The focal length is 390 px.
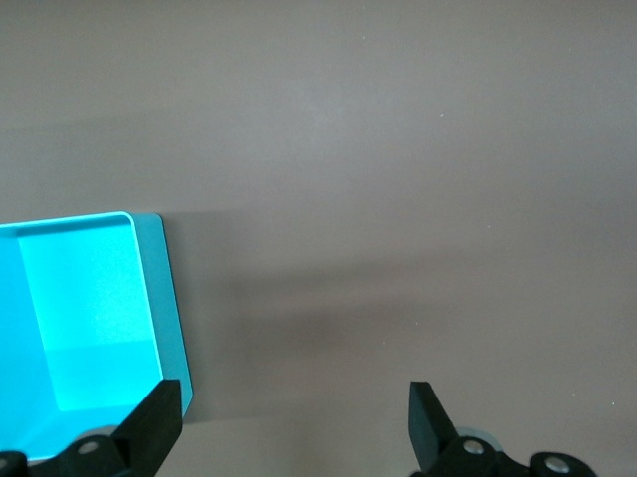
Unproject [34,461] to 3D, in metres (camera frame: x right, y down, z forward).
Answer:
(-0.393, 0.300, 0.525)

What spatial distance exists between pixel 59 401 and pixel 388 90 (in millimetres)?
709

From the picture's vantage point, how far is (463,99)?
1.758 ft

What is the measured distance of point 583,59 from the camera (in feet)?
1.72

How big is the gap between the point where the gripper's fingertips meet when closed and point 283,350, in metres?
0.46

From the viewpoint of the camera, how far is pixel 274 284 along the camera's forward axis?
58.5 centimetres

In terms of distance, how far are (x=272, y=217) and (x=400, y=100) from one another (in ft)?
0.80

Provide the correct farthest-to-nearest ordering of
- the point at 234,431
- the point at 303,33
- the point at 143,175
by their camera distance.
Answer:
1. the point at 234,431
2. the point at 143,175
3. the point at 303,33

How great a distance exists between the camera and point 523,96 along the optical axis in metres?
0.53

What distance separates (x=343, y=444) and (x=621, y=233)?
539 mm

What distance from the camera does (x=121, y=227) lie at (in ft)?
1.88

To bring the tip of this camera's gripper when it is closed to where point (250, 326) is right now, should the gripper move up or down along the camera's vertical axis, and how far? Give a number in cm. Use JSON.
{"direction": "down", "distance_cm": 6.7}

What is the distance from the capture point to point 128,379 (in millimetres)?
615

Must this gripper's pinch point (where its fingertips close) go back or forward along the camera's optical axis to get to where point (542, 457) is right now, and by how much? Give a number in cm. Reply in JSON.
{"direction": "back", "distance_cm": 6.5}

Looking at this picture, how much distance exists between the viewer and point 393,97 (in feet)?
1.76

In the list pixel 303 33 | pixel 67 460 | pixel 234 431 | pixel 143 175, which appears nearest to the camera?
pixel 67 460

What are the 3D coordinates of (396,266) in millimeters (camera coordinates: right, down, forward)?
(112, 36, 578)

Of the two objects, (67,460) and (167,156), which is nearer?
(67,460)

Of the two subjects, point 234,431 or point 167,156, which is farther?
point 234,431

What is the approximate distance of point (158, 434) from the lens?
130 mm

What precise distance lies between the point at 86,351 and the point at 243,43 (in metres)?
0.53

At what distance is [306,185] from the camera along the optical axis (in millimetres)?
559

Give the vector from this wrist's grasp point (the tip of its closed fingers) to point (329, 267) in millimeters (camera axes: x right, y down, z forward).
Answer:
(23, -25, 415)

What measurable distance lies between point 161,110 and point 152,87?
0.108 ft

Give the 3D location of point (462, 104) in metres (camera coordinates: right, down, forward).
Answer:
(0.197, -0.193, 0.537)

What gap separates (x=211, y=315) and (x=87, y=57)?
40.7 centimetres

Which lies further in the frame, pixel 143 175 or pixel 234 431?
pixel 234 431
